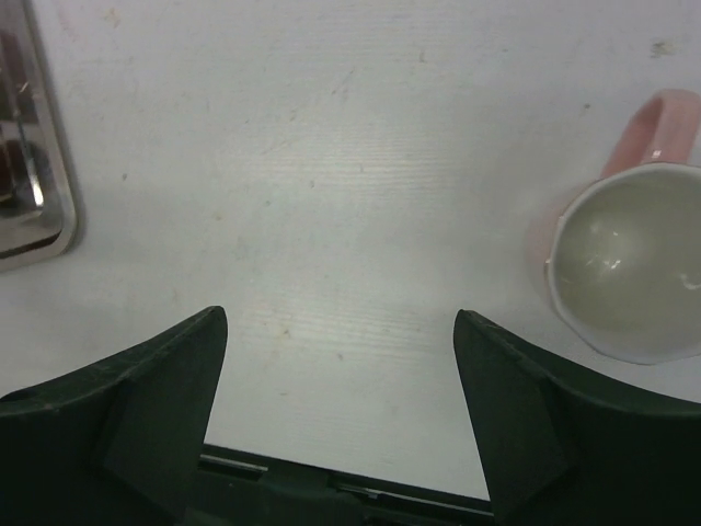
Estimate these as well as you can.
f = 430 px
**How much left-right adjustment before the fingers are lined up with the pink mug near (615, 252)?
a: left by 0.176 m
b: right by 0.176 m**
b

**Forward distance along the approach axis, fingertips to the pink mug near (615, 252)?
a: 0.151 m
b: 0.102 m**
b

